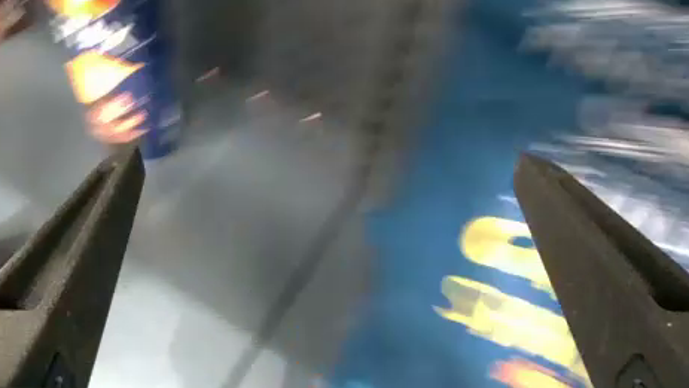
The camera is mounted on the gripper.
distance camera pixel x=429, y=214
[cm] ~21.8 cm
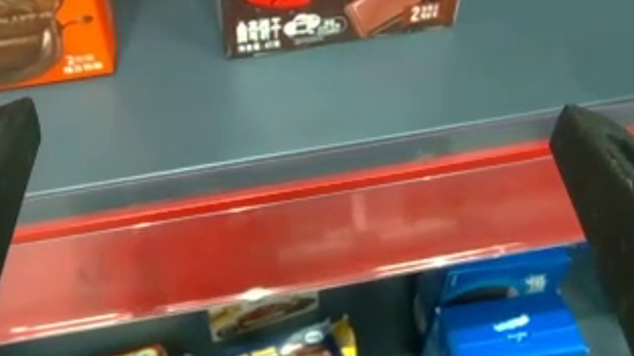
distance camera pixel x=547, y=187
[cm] ~24.1 cm
